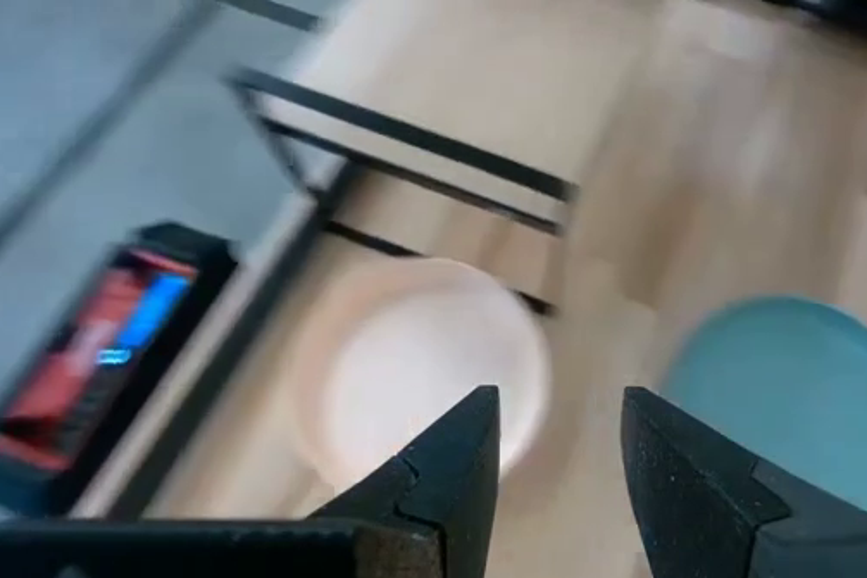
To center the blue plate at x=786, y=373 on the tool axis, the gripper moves 19 centimetres right and 13 centimetres down.
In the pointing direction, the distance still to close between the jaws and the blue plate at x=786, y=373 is 28 centimetres.
